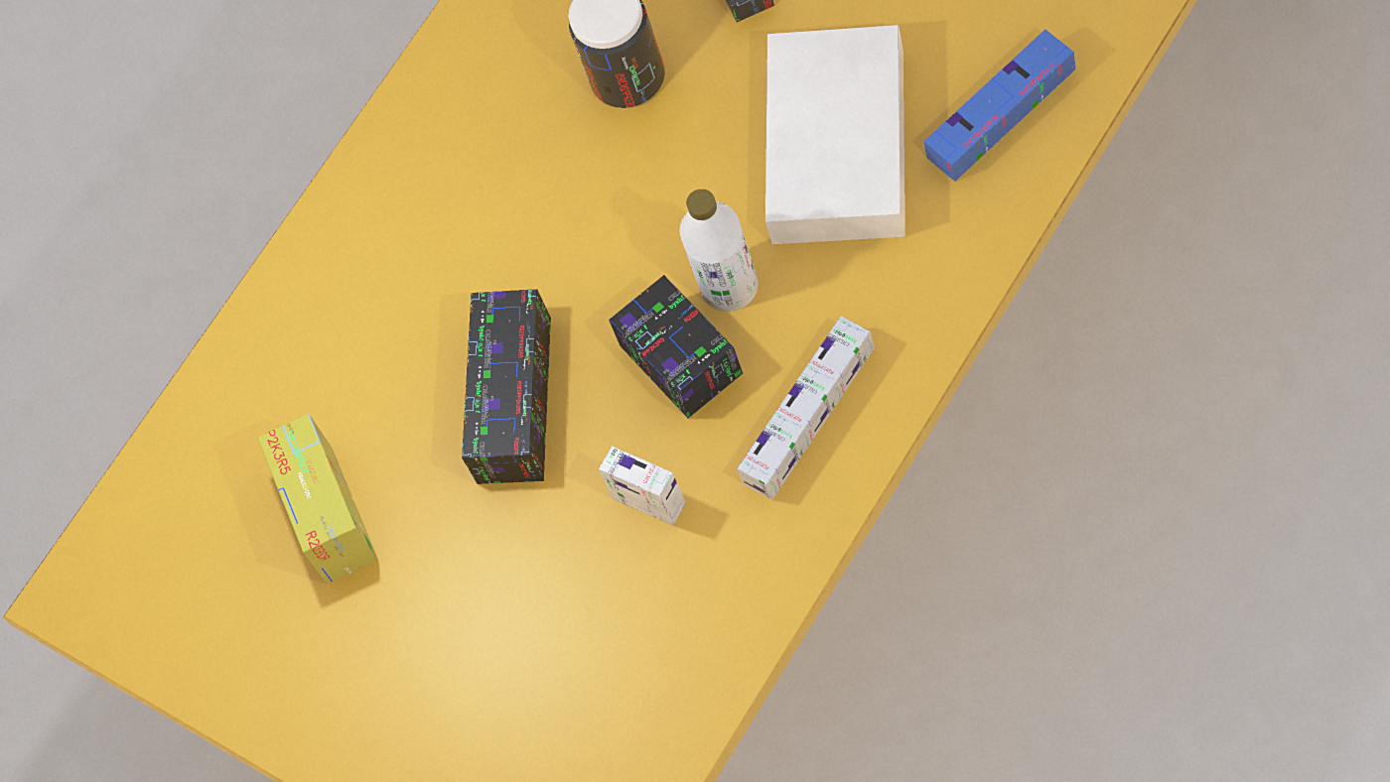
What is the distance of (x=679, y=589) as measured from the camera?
10.307 ft

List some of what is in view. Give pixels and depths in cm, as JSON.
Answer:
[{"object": "box", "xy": [806, 408], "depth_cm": 315.6}]

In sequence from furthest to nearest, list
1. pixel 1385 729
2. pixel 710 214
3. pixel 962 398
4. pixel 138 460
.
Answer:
pixel 962 398 > pixel 1385 729 > pixel 138 460 > pixel 710 214

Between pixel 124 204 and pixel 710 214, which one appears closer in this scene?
pixel 710 214

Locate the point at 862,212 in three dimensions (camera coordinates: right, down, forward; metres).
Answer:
(0.179, -0.190, 3.228)

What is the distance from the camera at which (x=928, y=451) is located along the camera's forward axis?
12.577 feet

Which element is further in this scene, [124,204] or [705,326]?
[124,204]

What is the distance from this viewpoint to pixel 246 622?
3207 millimetres

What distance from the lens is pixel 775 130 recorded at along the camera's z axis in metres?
3.287

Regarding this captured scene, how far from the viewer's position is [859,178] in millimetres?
3246

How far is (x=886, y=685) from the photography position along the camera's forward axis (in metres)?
3.713

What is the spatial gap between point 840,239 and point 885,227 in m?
0.055

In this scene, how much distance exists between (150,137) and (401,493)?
1.175 metres

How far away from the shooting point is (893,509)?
3.808 metres

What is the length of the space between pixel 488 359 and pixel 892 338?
0.429m

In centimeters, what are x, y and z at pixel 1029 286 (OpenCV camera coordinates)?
(43.2, -13.5, 390.6)

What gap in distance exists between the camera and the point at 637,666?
10.216 ft

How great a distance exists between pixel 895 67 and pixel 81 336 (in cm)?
135.6
